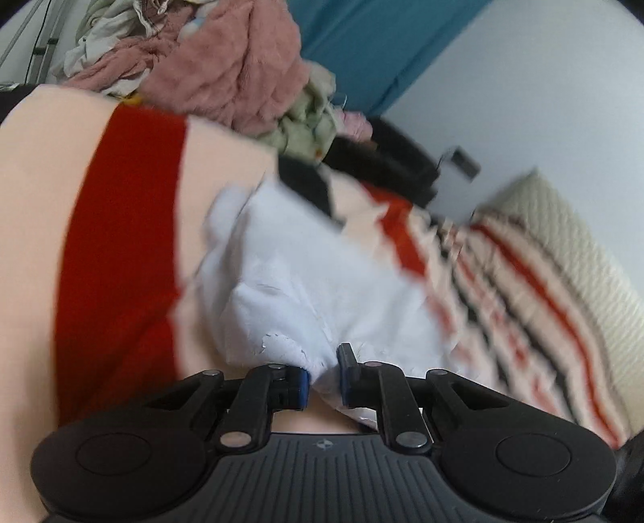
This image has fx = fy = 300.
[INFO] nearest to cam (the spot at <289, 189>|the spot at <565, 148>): the spot at <289, 189>
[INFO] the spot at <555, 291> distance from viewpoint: 77.4 centimeters
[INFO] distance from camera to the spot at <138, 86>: 53.5 centimeters
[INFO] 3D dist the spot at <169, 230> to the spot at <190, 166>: 8.8 centimeters
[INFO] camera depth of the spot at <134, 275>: 15.2 centimeters
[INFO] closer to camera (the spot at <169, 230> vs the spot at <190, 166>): the spot at <169, 230>
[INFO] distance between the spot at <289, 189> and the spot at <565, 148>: 138.6 centimeters
